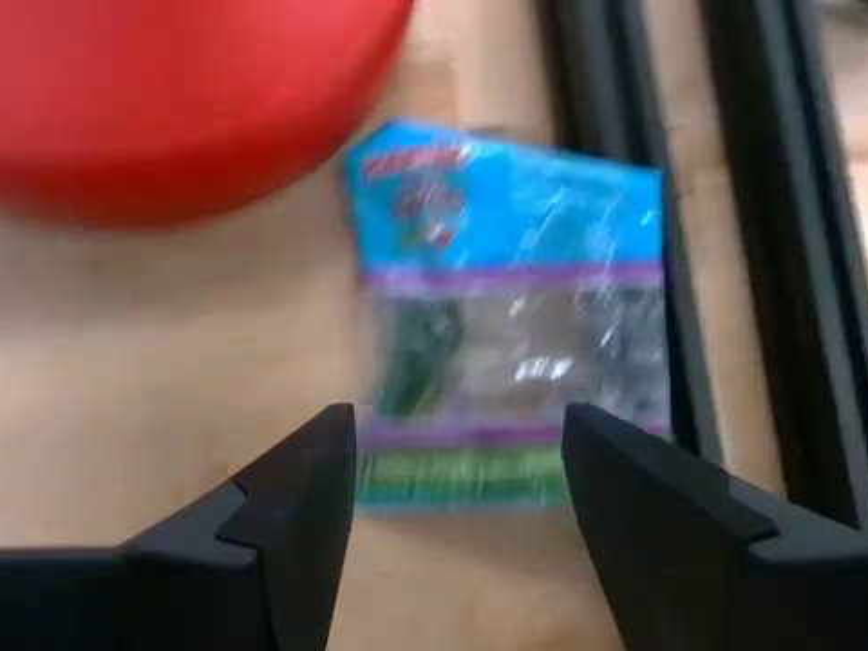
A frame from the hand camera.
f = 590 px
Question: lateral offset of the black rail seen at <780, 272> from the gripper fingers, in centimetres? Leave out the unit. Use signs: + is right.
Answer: 10.0

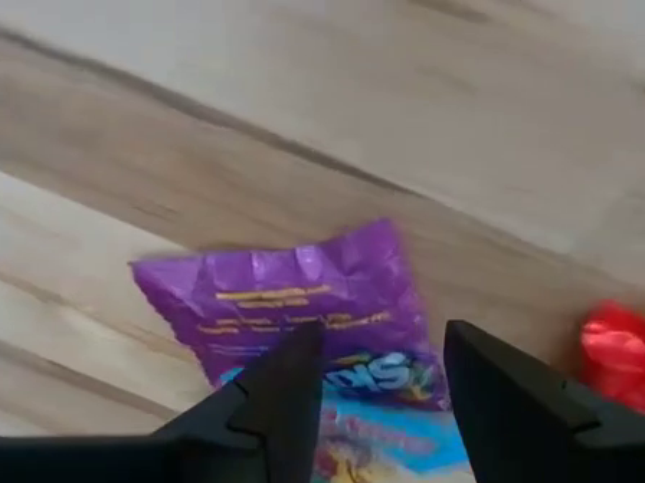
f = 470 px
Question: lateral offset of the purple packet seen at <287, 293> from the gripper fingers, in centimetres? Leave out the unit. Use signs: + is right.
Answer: -2.7

